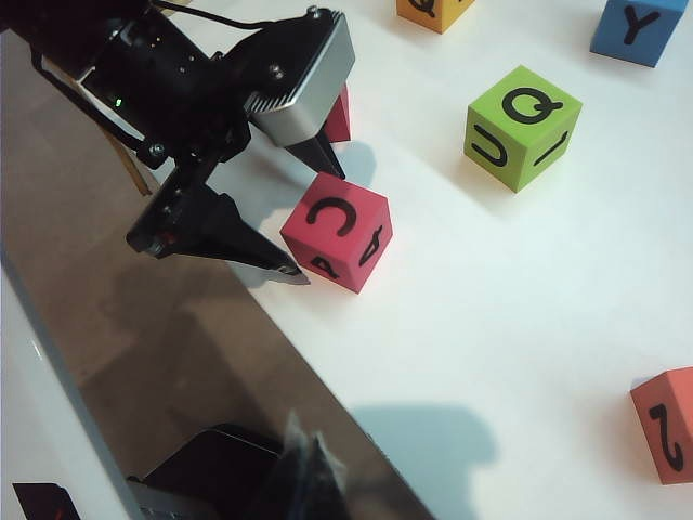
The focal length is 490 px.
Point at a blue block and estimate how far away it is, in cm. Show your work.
Location: (633, 31)
Endpoints: (602, 16), (670, 34)
Size in pixels = sqrt((670 - 602)**2 + (34 - 16)**2) = 70 px
True size ~ 4.9 cm
Distance = focal length * true size / size in pixels = 490 * 4.9 / 70 = 34.3 cm
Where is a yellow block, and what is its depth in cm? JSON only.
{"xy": [434, 18], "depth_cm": 42.0}
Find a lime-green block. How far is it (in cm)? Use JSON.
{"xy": [521, 125], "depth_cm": 31.4}
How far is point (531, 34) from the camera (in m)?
0.413
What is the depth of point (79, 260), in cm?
130.8
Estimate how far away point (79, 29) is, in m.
0.233
